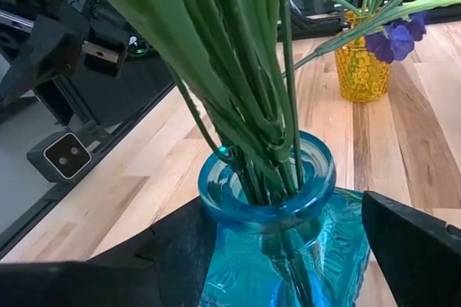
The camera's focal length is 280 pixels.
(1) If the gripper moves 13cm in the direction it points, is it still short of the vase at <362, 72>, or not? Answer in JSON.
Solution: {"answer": true}
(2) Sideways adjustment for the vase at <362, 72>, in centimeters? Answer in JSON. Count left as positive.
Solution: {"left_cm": -10.1}
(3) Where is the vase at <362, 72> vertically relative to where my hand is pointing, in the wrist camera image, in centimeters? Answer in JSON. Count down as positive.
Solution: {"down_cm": -3.2}
